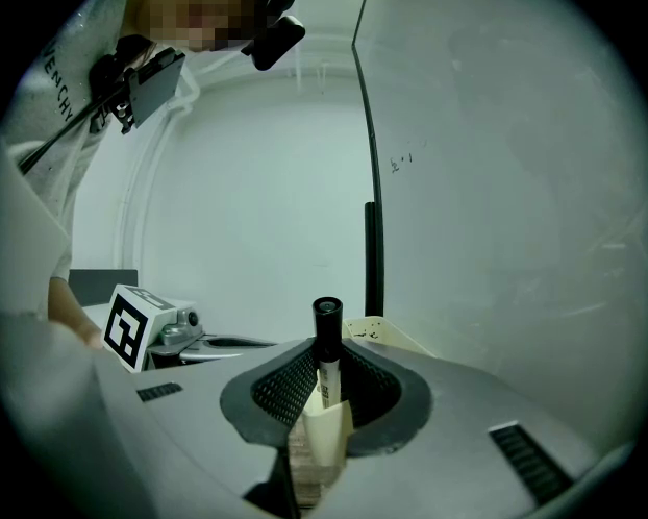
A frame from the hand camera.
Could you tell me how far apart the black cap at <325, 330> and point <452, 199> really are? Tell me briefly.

roughly 128 mm

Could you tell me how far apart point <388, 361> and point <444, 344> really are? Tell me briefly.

roughly 71 mm

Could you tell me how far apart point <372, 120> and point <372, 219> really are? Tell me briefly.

roughly 178 mm

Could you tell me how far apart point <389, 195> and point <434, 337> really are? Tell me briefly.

roughly 167 mm

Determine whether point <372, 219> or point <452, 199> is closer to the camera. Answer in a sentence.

The closer one is point <452, 199>.

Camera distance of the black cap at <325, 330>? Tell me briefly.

About 87 mm from the camera.

